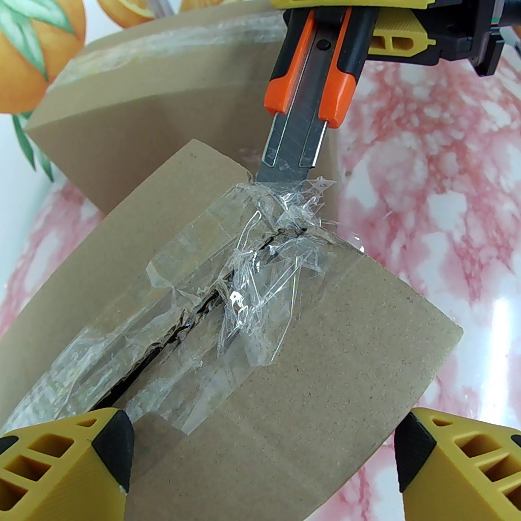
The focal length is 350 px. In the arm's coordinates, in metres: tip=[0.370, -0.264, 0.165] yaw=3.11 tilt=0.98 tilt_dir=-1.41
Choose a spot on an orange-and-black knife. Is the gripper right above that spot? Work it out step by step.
Orange-and-black knife: pixel (323, 55)
Where the gripper would land: (244, 420)
Gap right in the image: about 0.038 m
Gap up in the image: about 0.118 m
Image right, in the arm's axes = (cos(yaw), sin(yaw)) = (cos(3.11), sin(3.11)) = (-1.000, 0.032)
Image up, in the arm's axes = (-sin(yaw), cos(yaw)) = (-0.032, -1.000)
Move = gap right * image right + gap up * image up = 0.038 * (-1.000, 0.032) + 0.118 * (-0.032, -1.000) = (-0.042, -0.117) m
New position = tip + move = (0.370, -0.264) + (-0.042, -0.117) = (0.328, -0.381) m
Length of the move = sqrt((-0.042)^2 + (-0.117)^2) = 0.124 m
Lined up (within 0.02 m)? 0.124 >= 0.02, so no
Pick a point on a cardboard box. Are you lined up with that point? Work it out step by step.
Cardboard box: pixel (262, 355)
Where the gripper would land: (244, 420)
Gap right in the image: about 0.007 m
Gap up in the image: about 0.018 m
Image right, in the arm's axes = (cos(yaw), sin(yaw)) = (cos(3.11), sin(3.11)) = (-1.000, 0.032)
Image up, in the arm's axes = (-sin(yaw), cos(yaw)) = (-0.032, -1.000)
Move = gap right * image right + gap up * image up = 0.007 * (-1.000, 0.032) + 0.018 * (-0.032, -1.000) = (-0.008, -0.018) m
New position = tip + move = (0.370, -0.264) + (-0.008, -0.018) = (0.362, -0.282) m
Length of the move = sqrt((-0.008)^2 + (-0.018)^2) = 0.01970 m
Lined up (within 0.02 m)? 0.01970 < 0.02, so yes
